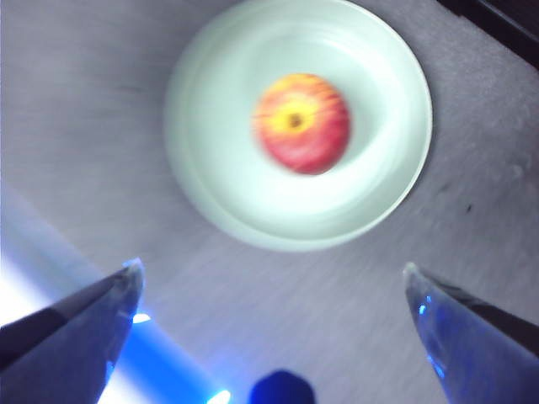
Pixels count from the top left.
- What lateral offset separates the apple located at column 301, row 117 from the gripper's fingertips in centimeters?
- 1.7 centimeters right
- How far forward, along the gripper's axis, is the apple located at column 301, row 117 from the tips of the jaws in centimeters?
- 13.4 centimeters
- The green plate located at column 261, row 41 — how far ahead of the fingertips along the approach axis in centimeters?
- 22.7 centimeters
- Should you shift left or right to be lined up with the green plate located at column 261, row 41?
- left
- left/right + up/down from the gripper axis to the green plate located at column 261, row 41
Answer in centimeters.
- 1.2 centimeters left / 8.1 centimeters up
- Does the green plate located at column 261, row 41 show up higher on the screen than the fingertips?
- yes
